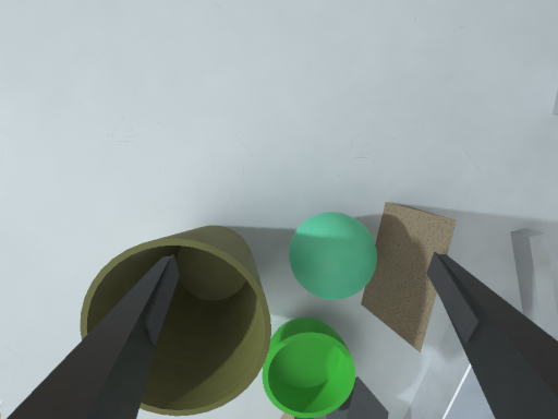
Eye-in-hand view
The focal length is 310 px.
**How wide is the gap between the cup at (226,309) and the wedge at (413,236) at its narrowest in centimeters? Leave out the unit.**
8.6

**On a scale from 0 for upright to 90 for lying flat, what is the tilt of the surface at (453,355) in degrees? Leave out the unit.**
0

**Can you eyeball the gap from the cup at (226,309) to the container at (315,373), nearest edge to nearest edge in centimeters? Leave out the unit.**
3.2

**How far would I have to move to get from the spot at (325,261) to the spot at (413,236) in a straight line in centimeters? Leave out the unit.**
6.6

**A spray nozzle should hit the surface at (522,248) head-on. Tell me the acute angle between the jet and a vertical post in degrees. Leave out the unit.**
90

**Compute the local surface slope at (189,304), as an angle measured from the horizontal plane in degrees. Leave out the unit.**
82

